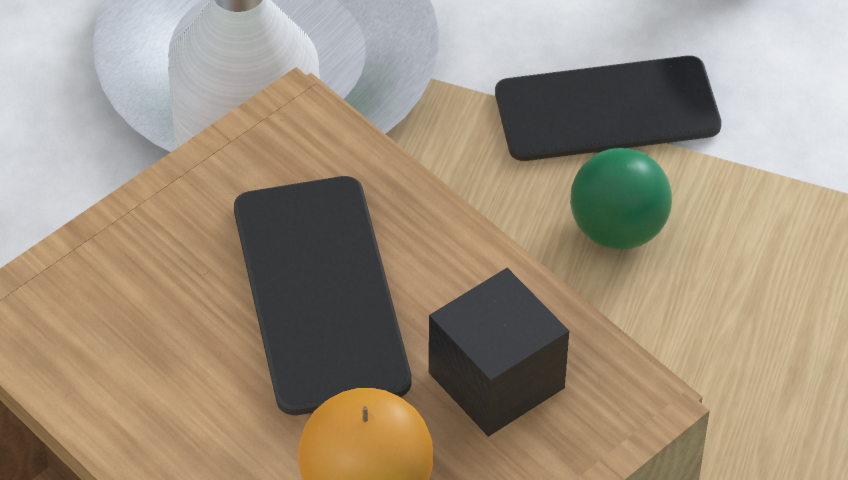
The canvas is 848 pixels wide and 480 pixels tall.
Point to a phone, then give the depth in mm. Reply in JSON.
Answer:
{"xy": [320, 292], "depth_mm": 1463}

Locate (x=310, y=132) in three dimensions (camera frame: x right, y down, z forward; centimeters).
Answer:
(-6.2, -5.8, 154.0)

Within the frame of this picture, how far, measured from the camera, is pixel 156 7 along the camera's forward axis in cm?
198.3

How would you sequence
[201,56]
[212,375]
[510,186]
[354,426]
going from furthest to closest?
[510,186], [201,56], [212,375], [354,426]

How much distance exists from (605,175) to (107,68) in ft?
1.18

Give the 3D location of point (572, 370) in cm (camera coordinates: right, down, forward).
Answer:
(7.6, 6.7, 144.4)

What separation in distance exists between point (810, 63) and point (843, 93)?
1.35 inches

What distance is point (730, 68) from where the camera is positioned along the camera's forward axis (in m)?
1.97

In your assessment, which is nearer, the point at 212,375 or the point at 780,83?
the point at 212,375

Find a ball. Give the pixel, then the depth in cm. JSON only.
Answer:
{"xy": [621, 198], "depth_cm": 181.7}

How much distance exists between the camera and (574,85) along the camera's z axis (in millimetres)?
1944

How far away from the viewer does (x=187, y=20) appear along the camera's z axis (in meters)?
1.98

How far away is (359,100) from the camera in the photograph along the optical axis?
6.346 ft

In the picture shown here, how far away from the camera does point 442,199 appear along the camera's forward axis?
4.961ft

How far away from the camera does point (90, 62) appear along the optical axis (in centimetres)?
196.6

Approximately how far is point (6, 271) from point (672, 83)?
0.62 meters

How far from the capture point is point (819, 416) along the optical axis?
70.31 inches

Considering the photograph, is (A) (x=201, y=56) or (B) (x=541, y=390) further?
(A) (x=201, y=56)

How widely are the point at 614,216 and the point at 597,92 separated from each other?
0.484 feet
